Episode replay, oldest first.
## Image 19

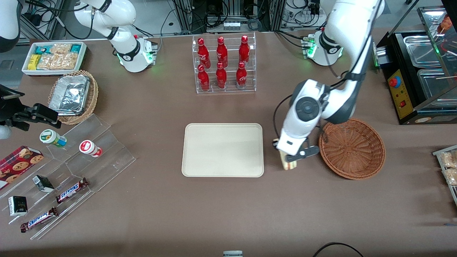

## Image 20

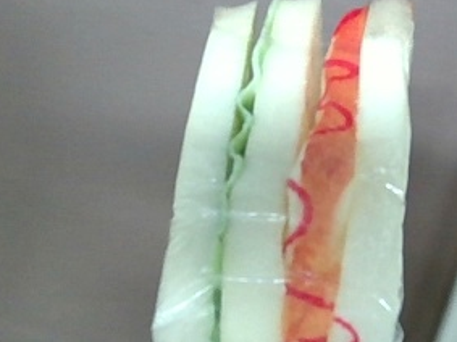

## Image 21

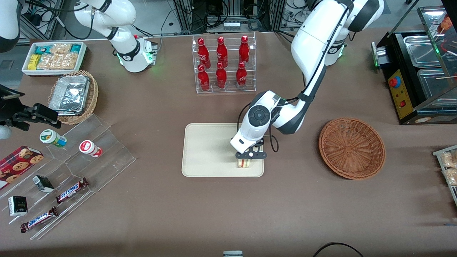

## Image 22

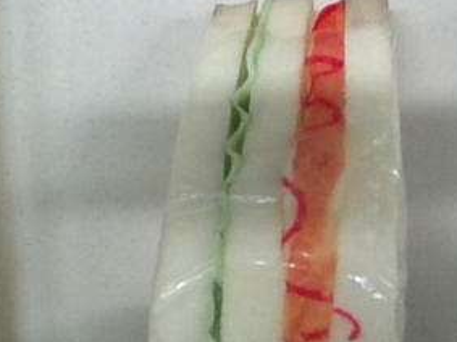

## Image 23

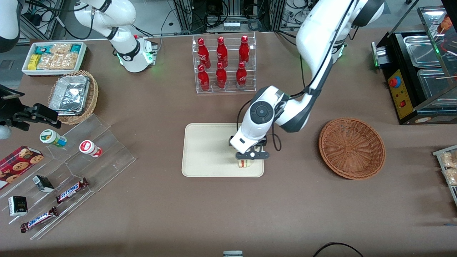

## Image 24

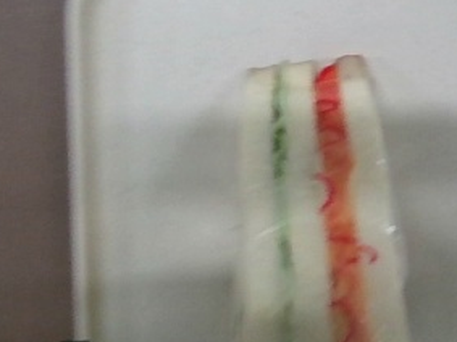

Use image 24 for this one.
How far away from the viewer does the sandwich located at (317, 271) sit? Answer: 7.2 in
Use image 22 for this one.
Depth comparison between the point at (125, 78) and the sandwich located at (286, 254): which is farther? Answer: the point at (125, 78)
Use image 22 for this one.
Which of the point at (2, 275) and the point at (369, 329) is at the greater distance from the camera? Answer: the point at (2, 275)
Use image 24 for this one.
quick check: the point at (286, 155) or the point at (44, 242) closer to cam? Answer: the point at (286, 155)
